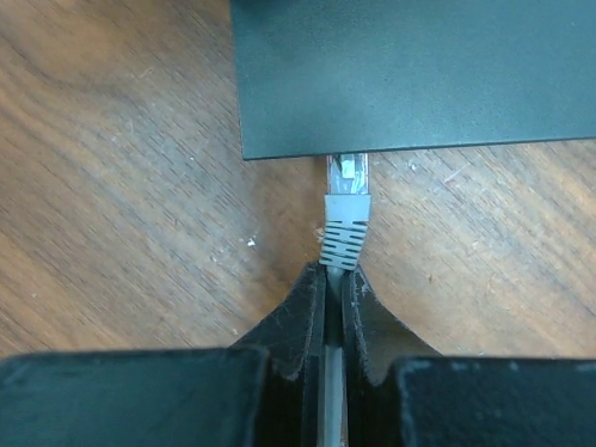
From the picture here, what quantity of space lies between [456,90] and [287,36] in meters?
0.045

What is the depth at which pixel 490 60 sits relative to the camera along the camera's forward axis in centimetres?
11.5

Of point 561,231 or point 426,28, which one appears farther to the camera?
point 561,231

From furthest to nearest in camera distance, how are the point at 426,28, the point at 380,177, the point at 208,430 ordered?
the point at 380,177, the point at 426,28, the point at 208,430

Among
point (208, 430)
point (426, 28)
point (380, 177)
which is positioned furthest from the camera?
point (380, 177)

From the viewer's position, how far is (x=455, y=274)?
0.495 feet

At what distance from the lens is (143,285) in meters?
0.156

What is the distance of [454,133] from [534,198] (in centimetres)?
4.8

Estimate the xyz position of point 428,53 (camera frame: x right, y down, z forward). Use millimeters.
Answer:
(33, -43, 116)

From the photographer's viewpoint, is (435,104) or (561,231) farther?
(561,231)

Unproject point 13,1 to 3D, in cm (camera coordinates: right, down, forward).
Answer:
(-8.4, -6.6, 14.4)

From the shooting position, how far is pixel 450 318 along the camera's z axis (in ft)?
0.503

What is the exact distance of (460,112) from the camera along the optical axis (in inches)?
4.63

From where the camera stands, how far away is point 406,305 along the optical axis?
0.153 meters

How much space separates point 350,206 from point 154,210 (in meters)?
0.063

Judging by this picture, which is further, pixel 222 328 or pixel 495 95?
pixel 222 328

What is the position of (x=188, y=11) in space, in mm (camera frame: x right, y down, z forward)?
(-33, -63, 142)

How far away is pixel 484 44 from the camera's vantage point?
4.53 inches

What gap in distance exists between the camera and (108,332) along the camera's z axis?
0.159m

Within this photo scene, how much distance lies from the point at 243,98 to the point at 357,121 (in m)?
0.030

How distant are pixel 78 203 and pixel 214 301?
5.2cm

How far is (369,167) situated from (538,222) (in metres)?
0.058

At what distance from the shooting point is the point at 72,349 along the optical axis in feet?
0.526
